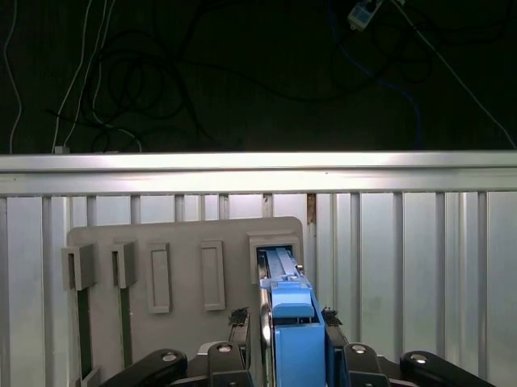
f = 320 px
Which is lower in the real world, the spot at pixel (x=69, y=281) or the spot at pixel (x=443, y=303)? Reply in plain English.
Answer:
The spot at pixel (x=443, y=303) is lower.
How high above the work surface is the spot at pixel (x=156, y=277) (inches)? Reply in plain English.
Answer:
It's 0.6in up.
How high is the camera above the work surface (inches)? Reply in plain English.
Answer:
It's 11.4in up.
